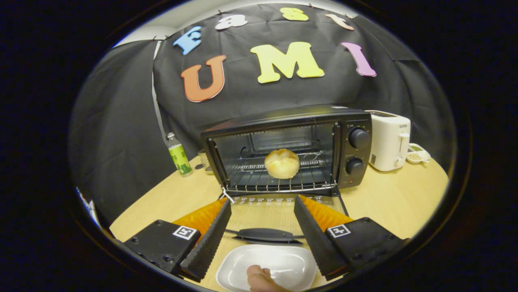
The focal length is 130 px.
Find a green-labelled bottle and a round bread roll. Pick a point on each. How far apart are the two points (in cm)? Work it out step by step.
Green-labelled bottle: pixel (179, 155), depth ~ 43.5 cm
Round bread roll: pixel (282, 163), depth ~ 22.3 cm
Offset across the image ~ 34.9 cm
Depth offset = 43.5 - 22.3 = 21.2 cm
Total distance = sqrt(offset across the image**2 + depth offset**2) = sqrt(34.9**2 + 21.2**2) = 40.8 cm
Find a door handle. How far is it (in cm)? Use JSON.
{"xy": [265, 234], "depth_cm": 15.2}
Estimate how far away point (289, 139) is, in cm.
42.9
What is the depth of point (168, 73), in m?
0.57
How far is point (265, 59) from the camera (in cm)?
52.3
